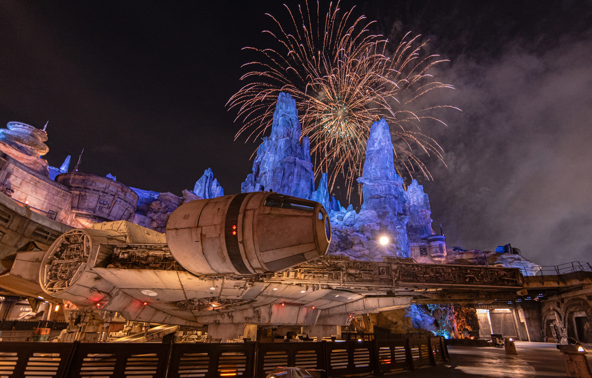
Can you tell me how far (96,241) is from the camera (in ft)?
50.0

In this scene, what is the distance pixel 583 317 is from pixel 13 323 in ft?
205

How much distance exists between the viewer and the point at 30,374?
6.20 meters

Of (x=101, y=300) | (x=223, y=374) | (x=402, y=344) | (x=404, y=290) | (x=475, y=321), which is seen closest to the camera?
(x=223, y=374)

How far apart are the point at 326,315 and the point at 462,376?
16.1 metres

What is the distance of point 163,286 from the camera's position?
15609 millimetres

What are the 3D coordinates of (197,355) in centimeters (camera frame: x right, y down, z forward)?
(-275, 464, 743)

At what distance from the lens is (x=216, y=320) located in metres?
19.8

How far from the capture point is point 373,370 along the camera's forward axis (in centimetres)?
994

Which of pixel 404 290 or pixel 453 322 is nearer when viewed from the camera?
pixel 404 290

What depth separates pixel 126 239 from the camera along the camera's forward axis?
18.2 metres

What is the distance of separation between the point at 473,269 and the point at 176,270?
20.5 metres

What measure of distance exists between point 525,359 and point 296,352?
55.0ft

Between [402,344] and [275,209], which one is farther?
[402,344]

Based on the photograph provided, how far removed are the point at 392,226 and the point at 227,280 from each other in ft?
231

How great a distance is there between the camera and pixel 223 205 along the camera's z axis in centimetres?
945

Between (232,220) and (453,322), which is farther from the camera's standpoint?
(453,322)

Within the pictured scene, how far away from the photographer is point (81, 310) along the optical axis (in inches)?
671

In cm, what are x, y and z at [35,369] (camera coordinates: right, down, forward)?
(-612, 425, 626)

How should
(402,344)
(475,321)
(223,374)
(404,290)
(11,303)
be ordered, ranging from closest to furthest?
(223,374)
(402,344)
(404,290)
(11,303)
(475,321)

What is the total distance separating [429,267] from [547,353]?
11.5 m

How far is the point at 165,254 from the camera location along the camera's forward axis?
14.8m

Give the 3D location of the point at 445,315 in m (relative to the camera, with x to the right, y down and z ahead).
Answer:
(31.14, 26.40, 55.53)
